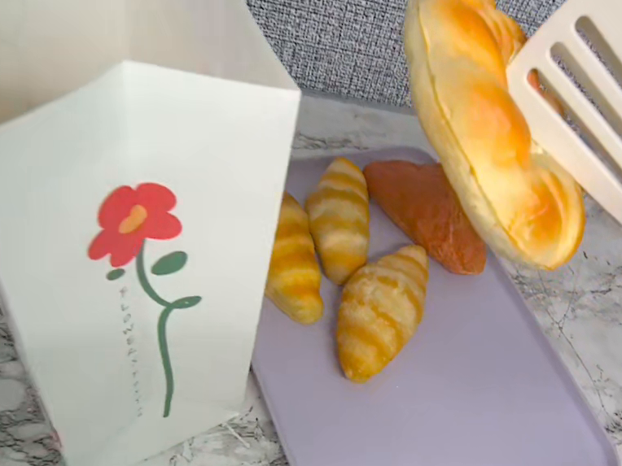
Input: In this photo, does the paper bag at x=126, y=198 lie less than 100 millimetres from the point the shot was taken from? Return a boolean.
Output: False
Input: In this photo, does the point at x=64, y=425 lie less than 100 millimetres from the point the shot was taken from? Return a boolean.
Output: False
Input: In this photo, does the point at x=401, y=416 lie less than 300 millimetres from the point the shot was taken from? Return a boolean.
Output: False
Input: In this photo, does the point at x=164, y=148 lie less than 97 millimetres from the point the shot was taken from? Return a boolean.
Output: False
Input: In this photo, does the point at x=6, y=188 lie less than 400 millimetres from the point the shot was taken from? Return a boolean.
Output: True
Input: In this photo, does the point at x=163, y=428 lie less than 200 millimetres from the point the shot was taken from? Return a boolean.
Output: False
